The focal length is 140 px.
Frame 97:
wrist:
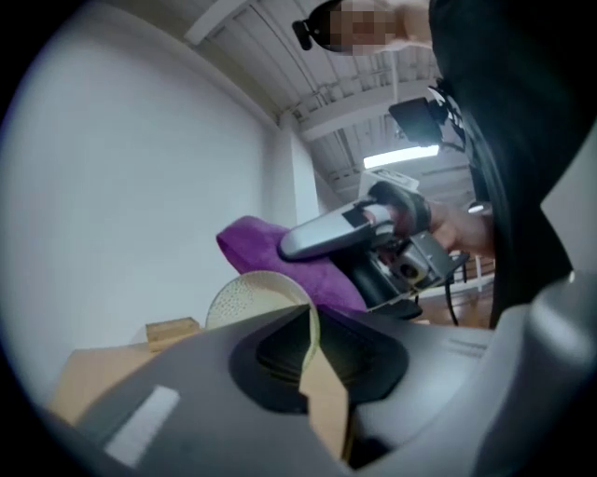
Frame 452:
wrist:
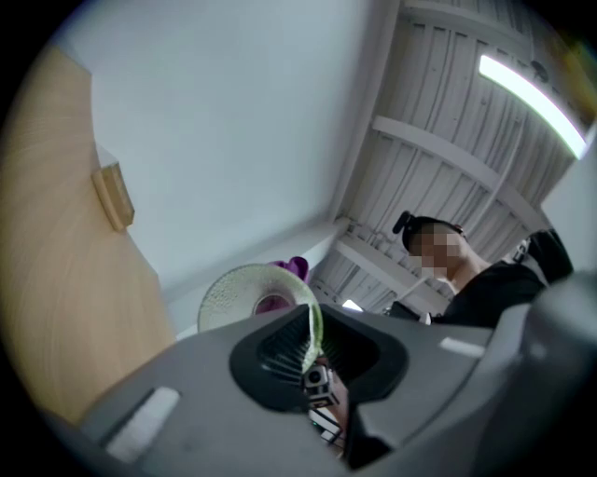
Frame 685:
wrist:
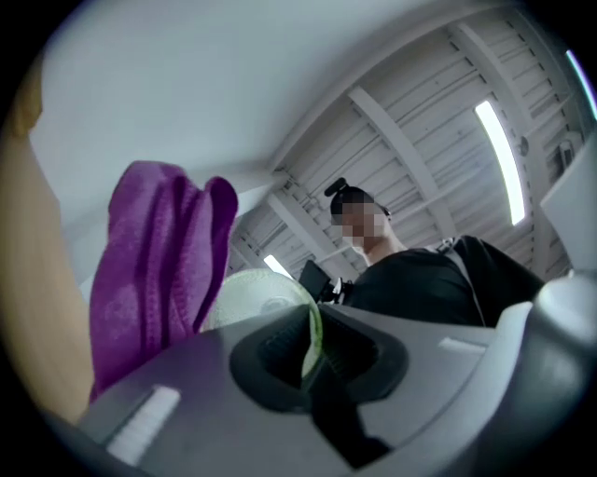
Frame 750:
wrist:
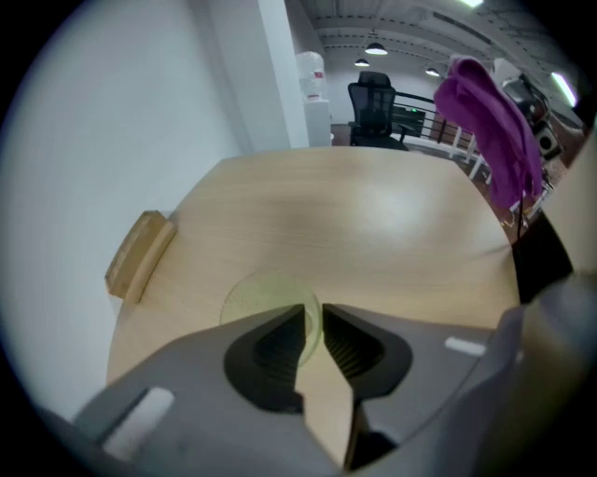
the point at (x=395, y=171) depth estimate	0.33 metres
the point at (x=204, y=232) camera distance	0.26 metres
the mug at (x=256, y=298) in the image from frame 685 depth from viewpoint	0.12 metres
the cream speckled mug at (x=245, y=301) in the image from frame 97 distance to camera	0.12 metres
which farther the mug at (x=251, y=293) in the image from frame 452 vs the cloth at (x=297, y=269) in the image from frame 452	the cloth
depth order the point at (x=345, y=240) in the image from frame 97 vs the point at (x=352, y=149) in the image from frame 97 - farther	the point at (x=352, y=149) in the image from frame 97
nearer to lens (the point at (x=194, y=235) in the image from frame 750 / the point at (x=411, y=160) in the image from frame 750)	the point at (x=194, y=235) in the image from frame 750
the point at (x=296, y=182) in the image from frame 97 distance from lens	1.14 metres
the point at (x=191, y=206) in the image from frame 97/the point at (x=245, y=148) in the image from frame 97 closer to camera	the point at (x=191, y=206) in the image from frame 97
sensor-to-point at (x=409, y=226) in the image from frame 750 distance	0.22 metres
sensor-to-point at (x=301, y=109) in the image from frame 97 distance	1.31 metres
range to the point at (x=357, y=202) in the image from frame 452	1.73 metres
